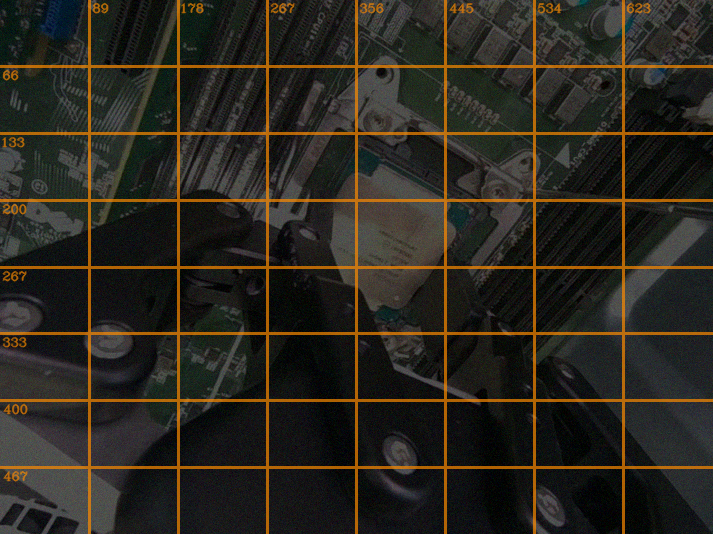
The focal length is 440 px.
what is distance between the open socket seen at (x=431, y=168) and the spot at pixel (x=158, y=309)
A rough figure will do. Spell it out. Ninety-six millimetres
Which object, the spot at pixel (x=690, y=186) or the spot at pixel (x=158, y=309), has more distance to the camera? The spot at pixel (x=690, y=186)
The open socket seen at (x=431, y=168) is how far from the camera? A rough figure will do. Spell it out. One hundred forty-seven millimetres
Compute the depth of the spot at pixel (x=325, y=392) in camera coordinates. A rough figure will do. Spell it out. Seventy-one millimetres
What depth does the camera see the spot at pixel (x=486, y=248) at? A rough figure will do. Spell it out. One hundred sixty-two millimetres
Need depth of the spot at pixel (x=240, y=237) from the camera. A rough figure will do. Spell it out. One hundred four millimetres
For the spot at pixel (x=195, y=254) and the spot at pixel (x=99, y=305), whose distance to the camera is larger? The spot at pixel (x=195, y=254)
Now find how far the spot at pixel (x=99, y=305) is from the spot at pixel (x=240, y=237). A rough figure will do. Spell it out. Forty-three millimetres
